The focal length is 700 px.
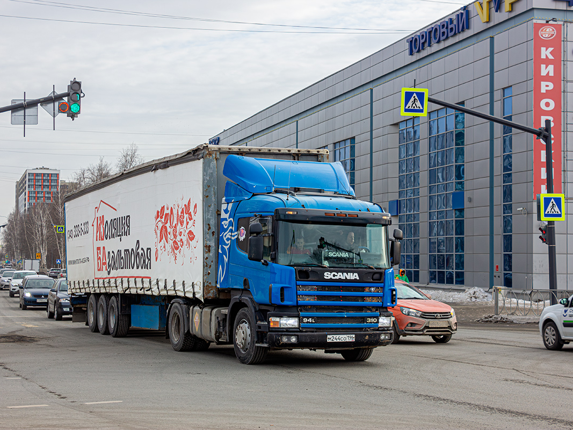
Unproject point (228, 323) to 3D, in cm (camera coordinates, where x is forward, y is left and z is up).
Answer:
(1316, 109, -204)

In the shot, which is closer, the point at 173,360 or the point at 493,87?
the point at 173,360

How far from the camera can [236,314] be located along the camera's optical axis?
1317 cm

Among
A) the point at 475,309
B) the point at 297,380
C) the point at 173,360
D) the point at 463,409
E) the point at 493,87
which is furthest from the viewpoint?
the point at 493,87

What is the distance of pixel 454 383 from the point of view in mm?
10534

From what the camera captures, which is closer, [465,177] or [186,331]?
[186,331]

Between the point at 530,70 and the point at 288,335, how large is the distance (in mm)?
29438

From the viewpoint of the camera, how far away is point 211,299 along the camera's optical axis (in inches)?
549

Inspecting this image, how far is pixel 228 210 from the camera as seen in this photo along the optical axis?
44.3ft

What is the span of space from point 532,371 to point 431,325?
13.8ft

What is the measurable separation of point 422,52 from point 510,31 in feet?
28.8

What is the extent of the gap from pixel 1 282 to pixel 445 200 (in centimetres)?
4142

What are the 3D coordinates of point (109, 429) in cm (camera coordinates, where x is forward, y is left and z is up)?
(728, 184, -223)

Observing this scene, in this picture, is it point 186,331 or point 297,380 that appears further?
point 186,331

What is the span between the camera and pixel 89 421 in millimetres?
7689

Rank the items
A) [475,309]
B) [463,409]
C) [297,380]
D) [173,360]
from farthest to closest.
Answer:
[475,309], [173,360], [297,380], [463,409]

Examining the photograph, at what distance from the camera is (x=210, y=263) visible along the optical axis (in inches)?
545

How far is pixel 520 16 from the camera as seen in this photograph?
1477 inches

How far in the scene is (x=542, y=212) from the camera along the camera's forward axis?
22.1 m

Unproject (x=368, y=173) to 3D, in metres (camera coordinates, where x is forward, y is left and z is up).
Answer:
(53.23, -6.23, 3.13)

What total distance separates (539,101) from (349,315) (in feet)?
92.3

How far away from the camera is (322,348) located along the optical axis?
38.8 ft

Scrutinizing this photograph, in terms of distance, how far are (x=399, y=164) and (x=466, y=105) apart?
8815 mm
